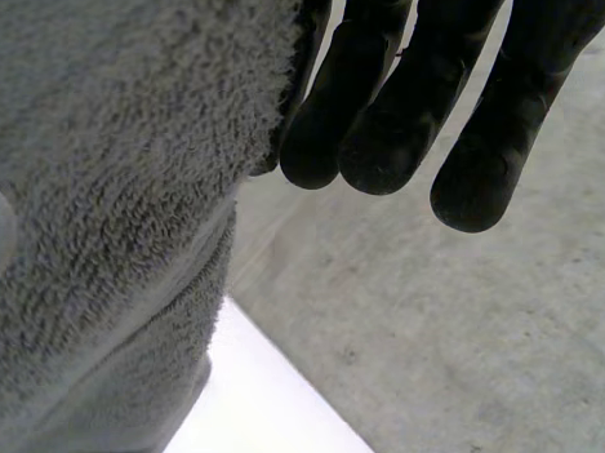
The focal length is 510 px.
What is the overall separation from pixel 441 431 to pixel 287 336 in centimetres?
25.3

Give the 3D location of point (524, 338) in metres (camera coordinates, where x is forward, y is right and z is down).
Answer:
(0.629, 0.278, 0.141)

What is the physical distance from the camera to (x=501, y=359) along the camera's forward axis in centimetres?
63.9

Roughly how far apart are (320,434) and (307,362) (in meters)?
0.118

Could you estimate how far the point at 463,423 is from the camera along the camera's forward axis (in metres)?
0.655

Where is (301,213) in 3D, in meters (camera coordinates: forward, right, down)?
(0.759, -0.002, -0.019)

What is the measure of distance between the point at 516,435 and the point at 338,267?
0.316 m

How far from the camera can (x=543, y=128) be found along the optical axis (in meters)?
0.629

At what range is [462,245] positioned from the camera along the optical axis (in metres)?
0.664

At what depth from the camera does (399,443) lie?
2.257 feet

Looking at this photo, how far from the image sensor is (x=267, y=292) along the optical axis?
77.9 cm

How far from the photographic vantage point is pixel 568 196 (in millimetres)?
615

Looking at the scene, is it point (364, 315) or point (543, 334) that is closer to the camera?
point (543, 334)

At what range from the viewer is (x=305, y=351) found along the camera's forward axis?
2.460ft

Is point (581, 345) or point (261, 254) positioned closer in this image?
point (581, 345)

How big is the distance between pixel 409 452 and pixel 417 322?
0.583 ft

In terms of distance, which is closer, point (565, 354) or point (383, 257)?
point (565, 354)

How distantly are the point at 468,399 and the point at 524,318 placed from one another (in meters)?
0.128

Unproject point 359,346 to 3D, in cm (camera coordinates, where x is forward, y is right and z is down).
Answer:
(71.6, 8.0, 17.0)

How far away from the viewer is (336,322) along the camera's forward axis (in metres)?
0.731

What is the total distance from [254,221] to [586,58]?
0.497 metres
